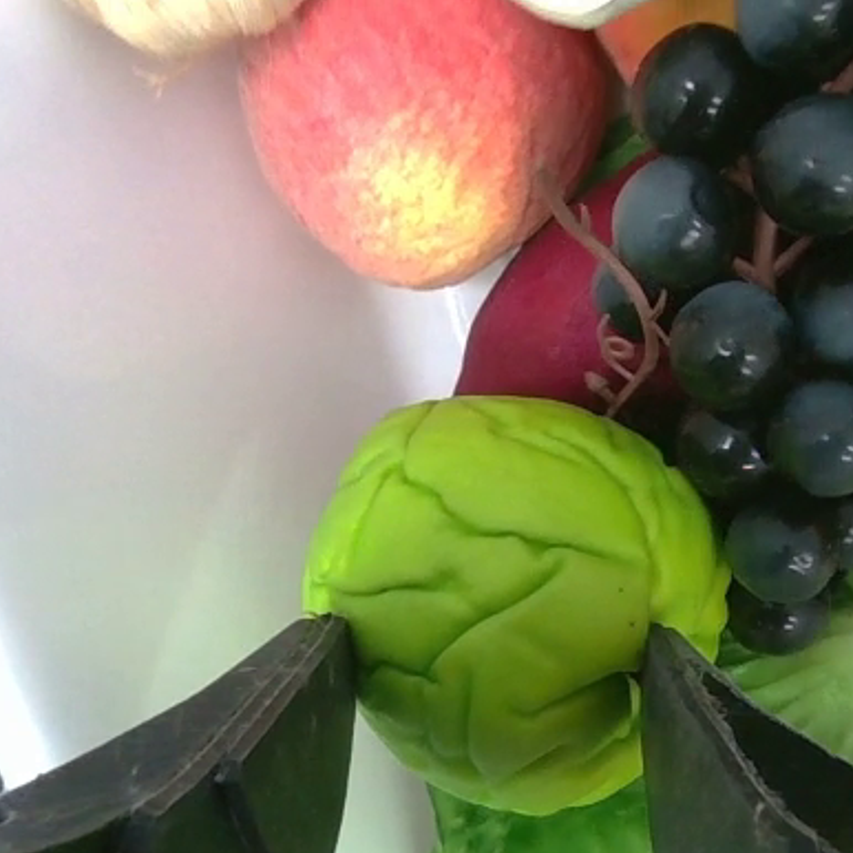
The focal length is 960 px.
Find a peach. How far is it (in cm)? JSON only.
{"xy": [425, 102], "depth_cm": 16.1}
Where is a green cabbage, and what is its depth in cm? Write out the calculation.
Position in the image: (515, 533)
Opposite edges: (405, 762), (614, 424)
Apparent size = sqrt((614 - 405)**2 + (762 - 424)**2) = 397 px
Actual size ~ 6.0 cm
Depth = focal length * actual size / apparent size = 960 * 6.0 / 397 = 14.5 cm
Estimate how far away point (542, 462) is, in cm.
13.7
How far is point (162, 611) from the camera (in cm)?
15.4
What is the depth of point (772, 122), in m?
0.125
